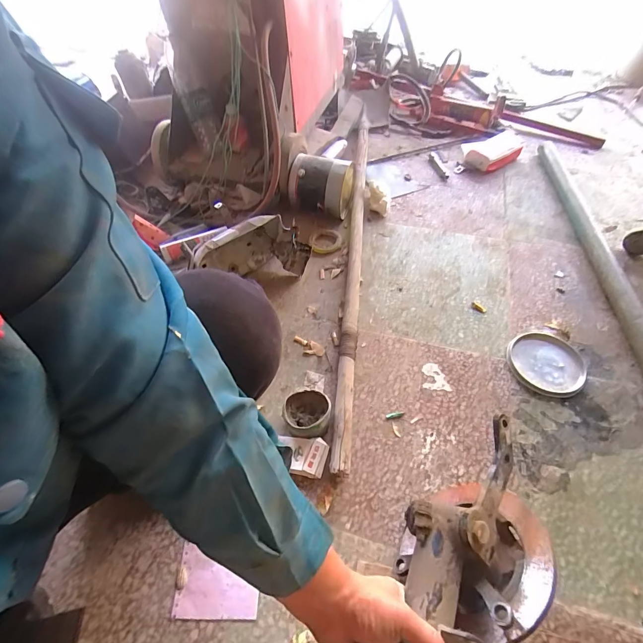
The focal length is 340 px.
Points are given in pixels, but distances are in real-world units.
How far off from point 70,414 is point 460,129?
156.7 centimetres

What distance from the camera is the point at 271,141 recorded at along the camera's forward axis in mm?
953

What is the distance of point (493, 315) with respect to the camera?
80.7 centimetres

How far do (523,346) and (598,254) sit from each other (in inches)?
14.97

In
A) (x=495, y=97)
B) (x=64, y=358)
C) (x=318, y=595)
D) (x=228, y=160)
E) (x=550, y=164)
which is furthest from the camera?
(x=495, y=97)

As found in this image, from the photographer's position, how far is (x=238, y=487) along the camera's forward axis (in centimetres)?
26.5

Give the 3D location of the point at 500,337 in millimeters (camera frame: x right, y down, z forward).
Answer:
(407, 37, 770)

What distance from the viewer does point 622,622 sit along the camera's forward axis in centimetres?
48.1

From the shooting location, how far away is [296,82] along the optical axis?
1.396 metres

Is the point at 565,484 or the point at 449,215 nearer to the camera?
the point at 565,484

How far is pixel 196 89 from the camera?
3.376ft

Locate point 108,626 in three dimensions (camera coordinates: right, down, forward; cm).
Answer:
(-31.0, 44.5, 49.5)

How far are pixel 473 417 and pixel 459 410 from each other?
0.028m

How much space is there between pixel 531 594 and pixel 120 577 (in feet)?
1.904

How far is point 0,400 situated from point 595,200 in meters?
1.409

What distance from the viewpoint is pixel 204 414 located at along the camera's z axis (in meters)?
0.237

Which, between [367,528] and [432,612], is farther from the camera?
[367,528]

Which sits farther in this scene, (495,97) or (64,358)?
(495,97)

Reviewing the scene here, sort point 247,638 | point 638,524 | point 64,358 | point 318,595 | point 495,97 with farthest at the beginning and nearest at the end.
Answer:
point 495,97
point 638,524
point 247,638
point 318,595
point 64,358

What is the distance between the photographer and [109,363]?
0.609ft

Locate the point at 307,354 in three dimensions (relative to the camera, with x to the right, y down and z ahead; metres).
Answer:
(-0.031, 0.073, 0.756)

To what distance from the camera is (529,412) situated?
26.25 inches

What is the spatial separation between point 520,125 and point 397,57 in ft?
3.471
